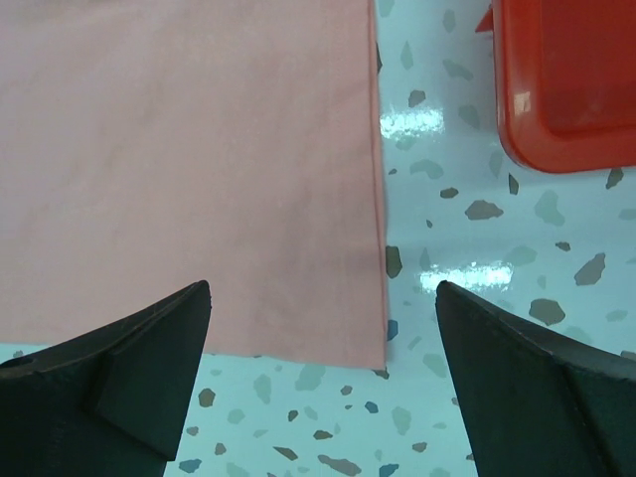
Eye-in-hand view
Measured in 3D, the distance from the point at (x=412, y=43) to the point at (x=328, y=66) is 4.9 centimeters.
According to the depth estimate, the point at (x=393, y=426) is 26.3 centimeters from the camera.
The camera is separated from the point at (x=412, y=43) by 21.8 centimeters.
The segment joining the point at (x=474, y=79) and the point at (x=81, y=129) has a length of 24.8 centimeters.
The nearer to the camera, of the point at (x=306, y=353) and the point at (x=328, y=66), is the point at (x=328, y=66).
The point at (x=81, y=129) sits 25.6 centimeters from the camera.
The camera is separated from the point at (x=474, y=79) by 21.7 centimeters.
